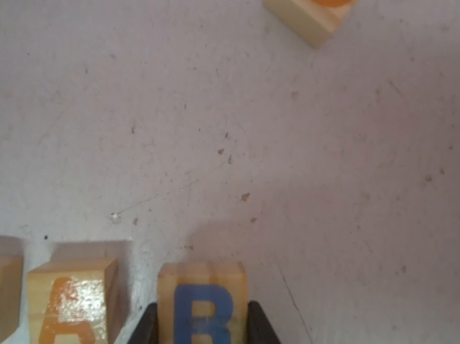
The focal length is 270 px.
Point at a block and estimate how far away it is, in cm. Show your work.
Position in the image: (201, 305)
Endpoints: (158, 318), (246, 318)
Size in the image = 246 - 158 = 88 px
Actual size ≈ 2.9 cm
Depth = focal length · actual size / size in the image = 270 · 2.9 / 88 = 8.9 cm
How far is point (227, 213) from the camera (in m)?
0.113
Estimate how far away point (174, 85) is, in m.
0.114
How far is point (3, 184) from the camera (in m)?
0.116
